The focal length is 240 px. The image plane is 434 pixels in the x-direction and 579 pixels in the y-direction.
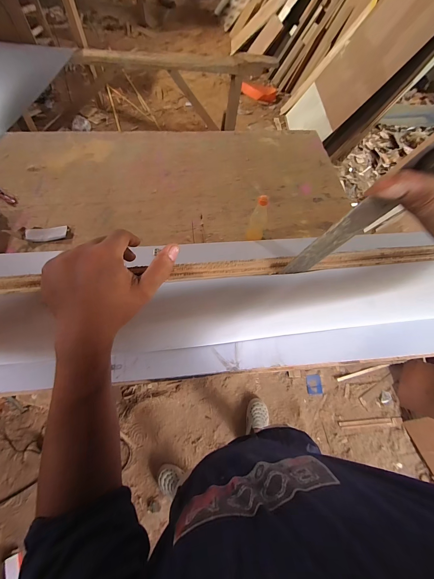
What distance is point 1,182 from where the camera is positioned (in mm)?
1057

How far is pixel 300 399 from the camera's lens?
149.1 centimetres

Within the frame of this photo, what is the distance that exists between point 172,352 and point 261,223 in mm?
529

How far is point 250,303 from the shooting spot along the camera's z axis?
0.751 meters

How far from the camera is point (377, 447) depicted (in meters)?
1.406

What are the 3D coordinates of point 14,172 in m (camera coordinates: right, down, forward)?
(-0.897, -0.518, 1.083)

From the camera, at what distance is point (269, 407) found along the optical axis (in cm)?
149.3

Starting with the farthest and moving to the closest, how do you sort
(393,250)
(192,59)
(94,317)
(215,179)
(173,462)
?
1. (192,59)
2. (173,462)
3. (215,179)
4. (393,250)
5. (94,317)

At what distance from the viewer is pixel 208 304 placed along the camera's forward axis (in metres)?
0.757

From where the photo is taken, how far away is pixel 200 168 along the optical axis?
3.841ft

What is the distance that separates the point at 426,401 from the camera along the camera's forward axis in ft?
4.864

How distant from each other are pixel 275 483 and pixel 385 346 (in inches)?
36.03

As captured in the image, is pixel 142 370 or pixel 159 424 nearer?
pixel 142 370

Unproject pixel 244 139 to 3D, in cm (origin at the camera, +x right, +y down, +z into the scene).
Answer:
(14.3, -78.8, 128.5)

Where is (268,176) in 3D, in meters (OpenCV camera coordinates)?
(0.243, -0.535, 1.155)

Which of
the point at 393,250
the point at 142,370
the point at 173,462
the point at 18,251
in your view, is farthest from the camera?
the point at 173,462

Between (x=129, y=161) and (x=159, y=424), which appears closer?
(x=129, y=161)

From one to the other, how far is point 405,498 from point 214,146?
55.35 inches

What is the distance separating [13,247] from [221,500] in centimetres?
106.4

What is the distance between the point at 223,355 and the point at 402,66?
2543mm

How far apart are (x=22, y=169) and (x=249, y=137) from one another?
110.0 centimetres

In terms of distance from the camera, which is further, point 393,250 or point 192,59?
point 192,59

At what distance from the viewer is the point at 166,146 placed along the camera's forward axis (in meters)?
1.218
